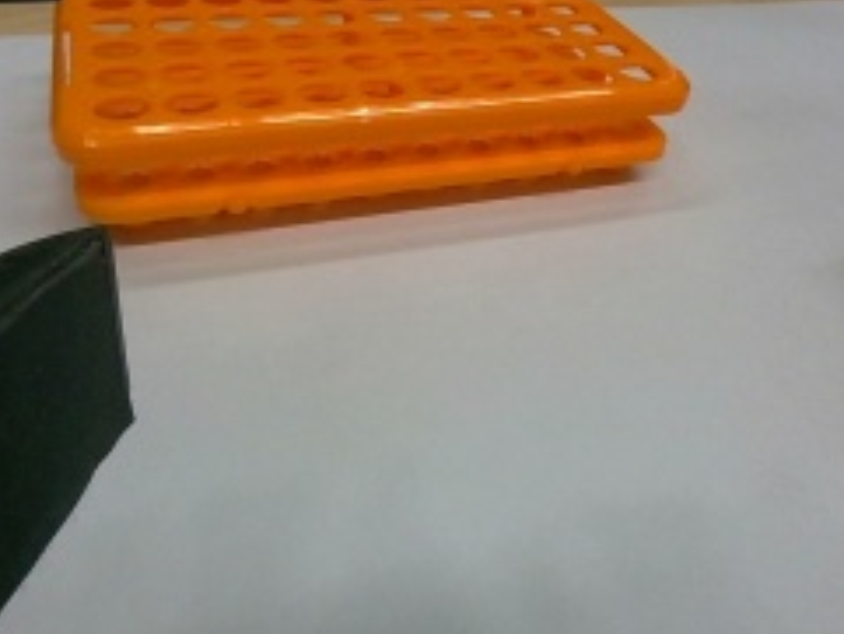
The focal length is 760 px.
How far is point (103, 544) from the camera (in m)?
0.183
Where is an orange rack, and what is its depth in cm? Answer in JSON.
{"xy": [257, 96], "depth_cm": 27.7}
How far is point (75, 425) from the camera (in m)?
0.079
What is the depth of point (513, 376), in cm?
24.0
